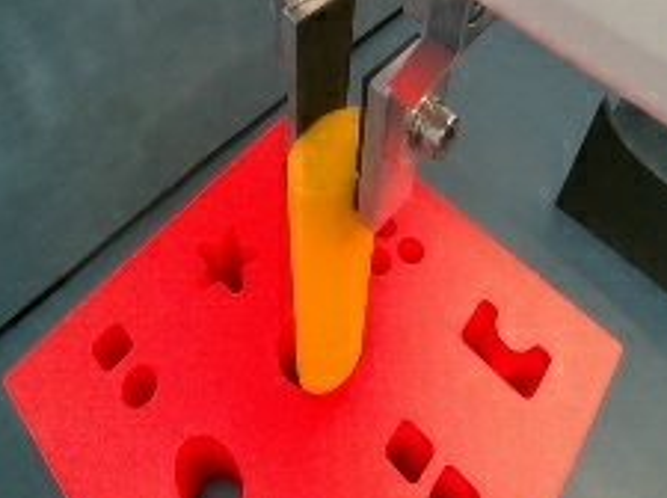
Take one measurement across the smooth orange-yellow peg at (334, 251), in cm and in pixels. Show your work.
Actual span ≈ 2.7 cm
Opposite edges: (291, 254), (368, 249)
Span in pixels = √((368 - 291)² + (254 - 249)²) = 77 px
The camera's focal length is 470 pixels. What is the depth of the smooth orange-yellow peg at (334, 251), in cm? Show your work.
Distance = focal length × actual span / span in pixels = 470 × 2.7 / 77 = 16.5 cm
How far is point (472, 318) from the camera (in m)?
0.257
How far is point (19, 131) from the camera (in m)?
0.303
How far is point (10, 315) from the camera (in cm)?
30.3
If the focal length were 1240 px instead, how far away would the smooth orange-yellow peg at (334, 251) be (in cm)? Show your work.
Distance = focal length × actual span / span in pixels = 1240 × 2.7 / 77 = 43.5 cm
